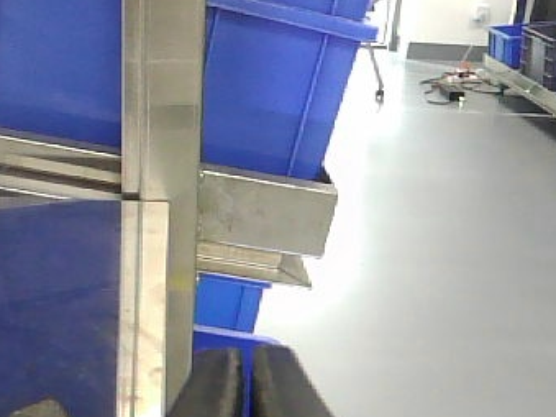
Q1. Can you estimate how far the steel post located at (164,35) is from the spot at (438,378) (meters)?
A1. Around 1.50 m

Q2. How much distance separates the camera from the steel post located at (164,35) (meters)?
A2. Around 0.61 m

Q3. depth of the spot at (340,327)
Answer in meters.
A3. Around 2.11 m

